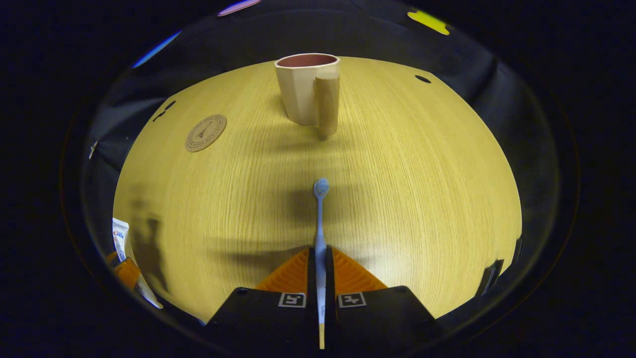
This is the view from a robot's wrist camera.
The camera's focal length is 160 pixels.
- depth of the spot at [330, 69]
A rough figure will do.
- 5 inches
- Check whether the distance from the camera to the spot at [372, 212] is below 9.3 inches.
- yes
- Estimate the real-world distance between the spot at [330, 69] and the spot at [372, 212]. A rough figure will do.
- 7 inches
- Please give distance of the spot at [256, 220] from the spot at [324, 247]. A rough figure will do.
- 3 inches
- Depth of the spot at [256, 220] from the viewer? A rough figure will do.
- 6 inches
